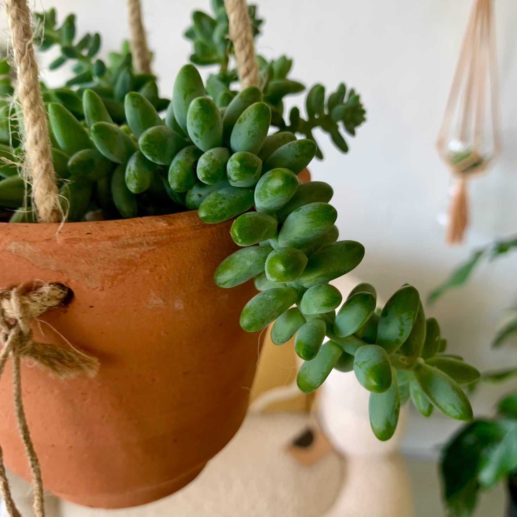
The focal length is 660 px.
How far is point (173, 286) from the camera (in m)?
0.671
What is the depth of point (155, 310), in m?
0.675
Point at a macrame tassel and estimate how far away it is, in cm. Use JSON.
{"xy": [457, 213], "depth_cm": 124.1}
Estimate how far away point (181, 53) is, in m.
1.209
